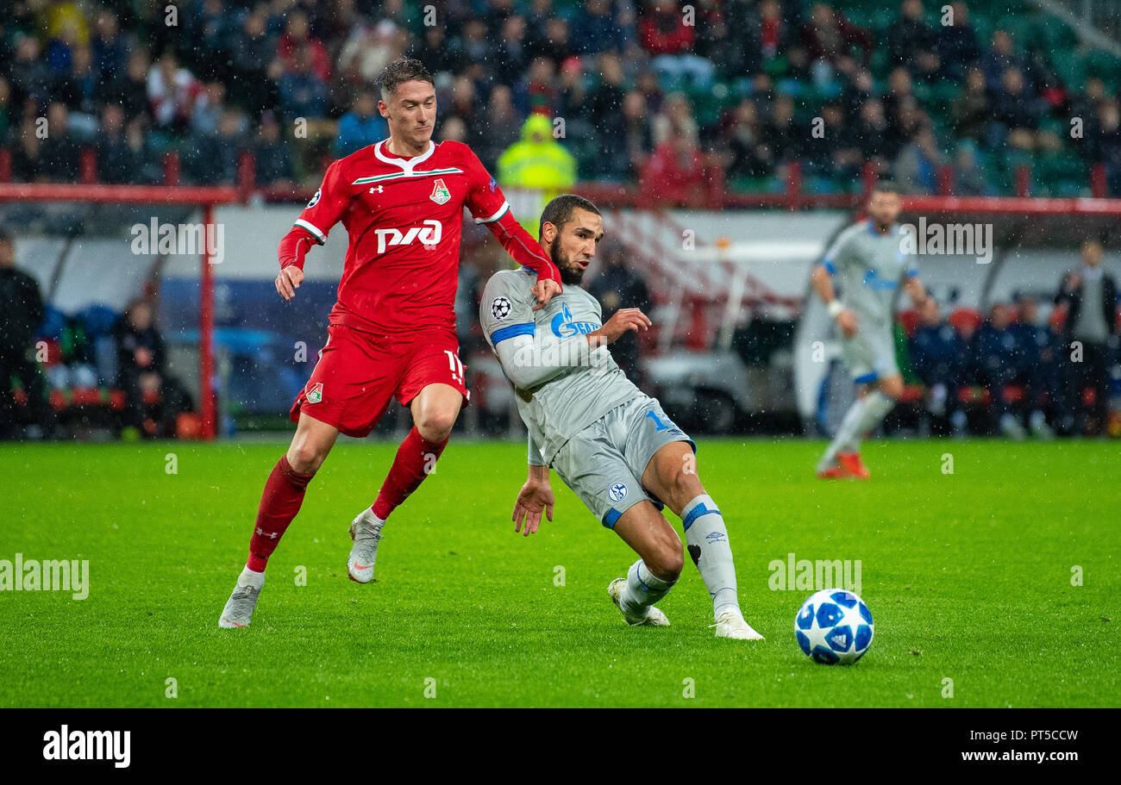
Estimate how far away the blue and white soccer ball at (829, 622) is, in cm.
446.1
